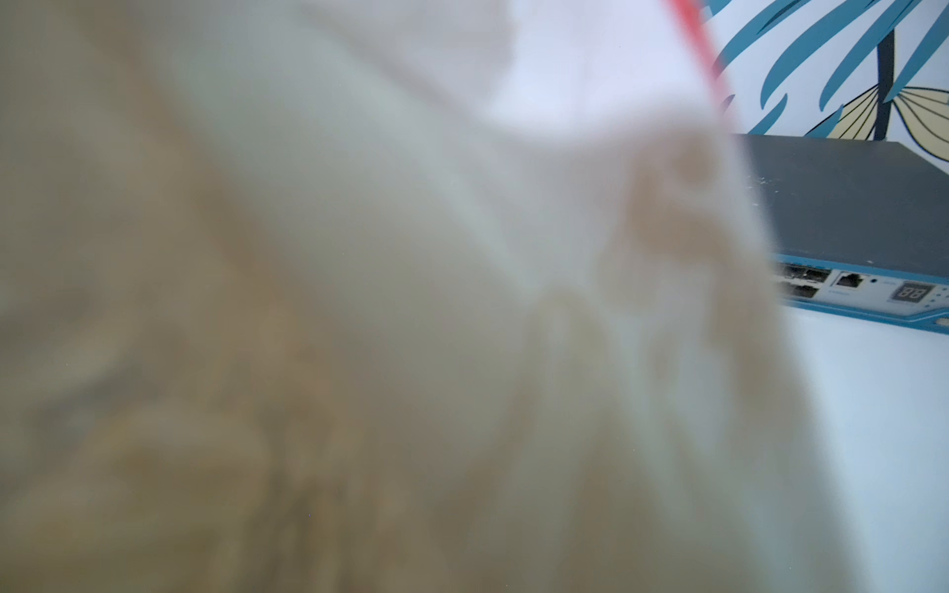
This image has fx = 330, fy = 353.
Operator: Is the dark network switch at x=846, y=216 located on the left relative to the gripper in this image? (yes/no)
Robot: no
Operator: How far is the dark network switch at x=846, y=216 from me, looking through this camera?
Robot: 290mm
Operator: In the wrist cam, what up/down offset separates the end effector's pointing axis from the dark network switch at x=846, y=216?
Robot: up: 13mm
